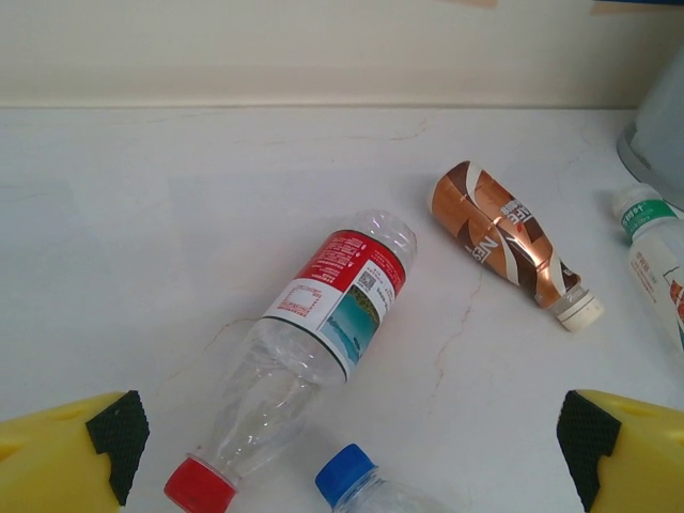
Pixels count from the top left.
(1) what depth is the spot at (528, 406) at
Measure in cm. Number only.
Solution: 29.1
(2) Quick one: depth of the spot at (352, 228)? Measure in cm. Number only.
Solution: 30.6
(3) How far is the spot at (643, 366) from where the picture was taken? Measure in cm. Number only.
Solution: 32.3
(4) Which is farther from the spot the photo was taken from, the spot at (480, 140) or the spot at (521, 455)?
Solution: spot at (480, 140)
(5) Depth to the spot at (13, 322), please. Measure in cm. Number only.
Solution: 28.4
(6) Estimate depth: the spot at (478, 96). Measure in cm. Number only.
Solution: 58.2
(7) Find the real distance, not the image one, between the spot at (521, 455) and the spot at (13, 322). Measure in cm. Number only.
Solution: 35.0
